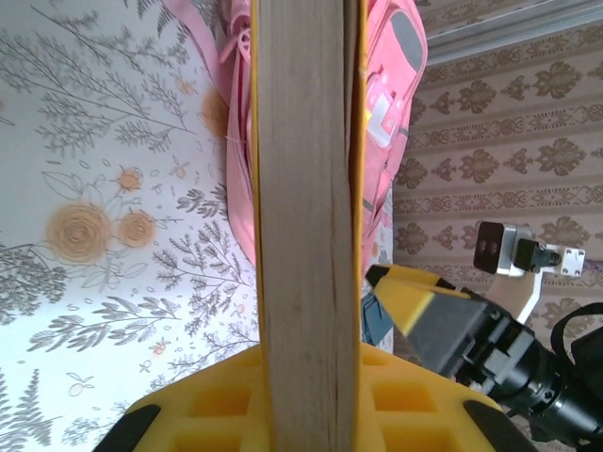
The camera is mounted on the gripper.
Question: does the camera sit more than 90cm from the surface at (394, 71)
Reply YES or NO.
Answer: NO

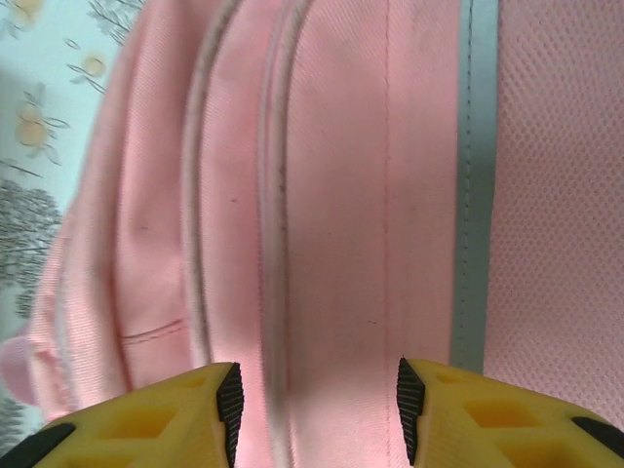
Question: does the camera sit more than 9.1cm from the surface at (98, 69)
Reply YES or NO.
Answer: YES

